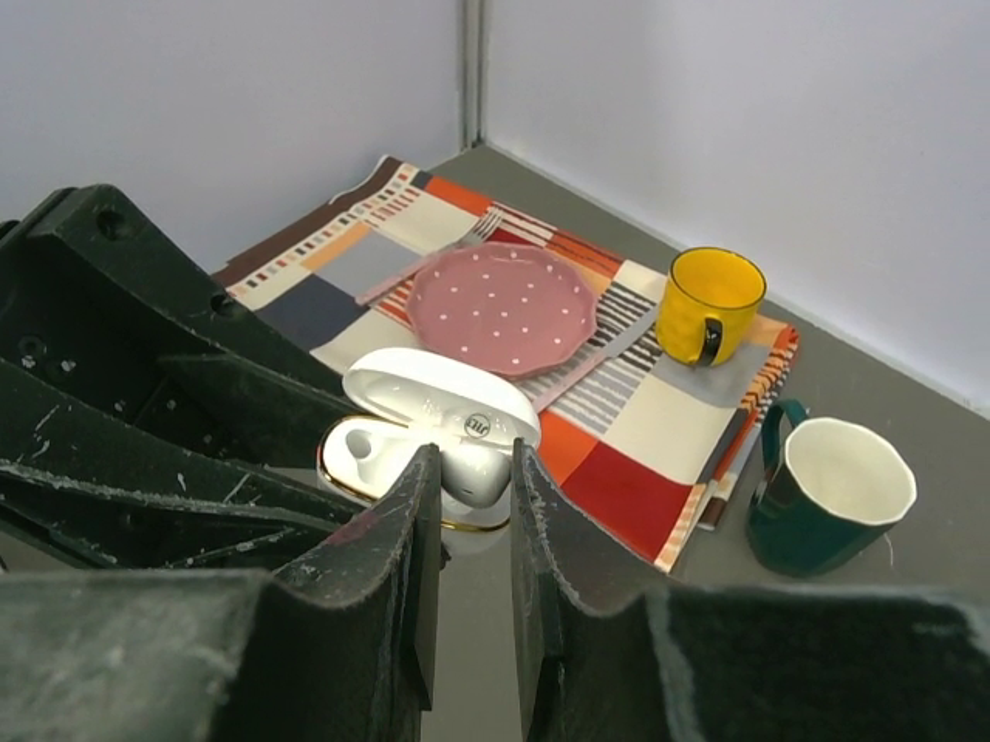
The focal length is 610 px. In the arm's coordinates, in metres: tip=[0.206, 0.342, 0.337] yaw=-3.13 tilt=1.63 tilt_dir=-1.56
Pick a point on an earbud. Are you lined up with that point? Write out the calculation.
Earbud: at (475, 472)
Spot straight below the gripper: (479, 458)
Offset right in the picture ≈ -0.001 m
Offset up in the picture ≈ -0.004 m
Picture right, in the arm's axes = (cos(yaw), sin(yaw)) = (cos(-3.13), sin(-3.13)) = (-1.000, -0.012)
Picture up, in the arm's axes = (-sin(yaw), cos(yaw)) = (0.012, -1.000)
Move = offset right × picture right + offset up × picture up = -0.001 × (-1.000, -0.012) + (-0.004) × (0.012, -1.000) = (0.001, 0.004) m
Target = tip + move = (0.206, 0.342) + (0.001, 0.004) = (0.207, 0.346) m
Distance to move = √(0.001² + 0.004²) = 0.004 m
Lined up (within 0.02 m)? 0.004 < 0.02, so yes
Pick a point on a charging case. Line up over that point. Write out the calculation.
Charging case: at (424, 398)
Spot straight below the gripper: (479, 458)
Offset right in the picture ≈ -0.014 m
Offset up in the picture ≈ 0.014 m
Picture right, in the arm's axes = (cos(yaw), sin(yaw)) = (cos(-3.13), sin(-3.13)) = (-1.000, -0.012)
Picture up, in the arm's axes = (-sin(yaw), cos(yaw)) = (0.012, -1.000)
Move = offset right × picture right + offset up × picture up = -0.014 × (-1.000, -0.012) + 0.014 × (0.012, -1.000) = (0.014, -0.014) m
Target = tip + move = (0.206, 0.342) + (0.014, -0.014) = (0.220, 0.328) m
Distance to move = √(0.014² + (-0.014)²) = 0.01980 m
Lined up before moving (within 0.02 m)? 0.01980 < 0.02, so yes
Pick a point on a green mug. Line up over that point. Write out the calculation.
Green mug: at (837, 487)
Spot straight below the gripper: (479, 458)
Offset right in the picture ≈ 0.268 m
Offset up in the picture ≈ 0.153 m (as if seen from straight overhead; perspective puts the point's pixel below the landing spot)
Picture right, in the arm's axes = (cos(yaw), sin(yaw)) = (cos(-3.13), sin(-3.13)) = (-1.000, -0.012)
Picture up, in the arm's axes = (-sin(yaw), cos(yaw)) = (0.012, -1.000)
Move = offset right × picture right + offset up × picture up = 0.268 × (-1.000, -0.012) + 0.153 × (0.012, -1.000) = (-0.266, -0.156) m
Target = tip + move = (0.206, 0.342) + (-0.266, -0.156) = (-0.060, 0.186) m
Distance to move = √((-0.266)² + (-0.156)²) = 0.308 m
Lined up before moving (within 0.02 m)? 0.308 ≥ 0.02, so no
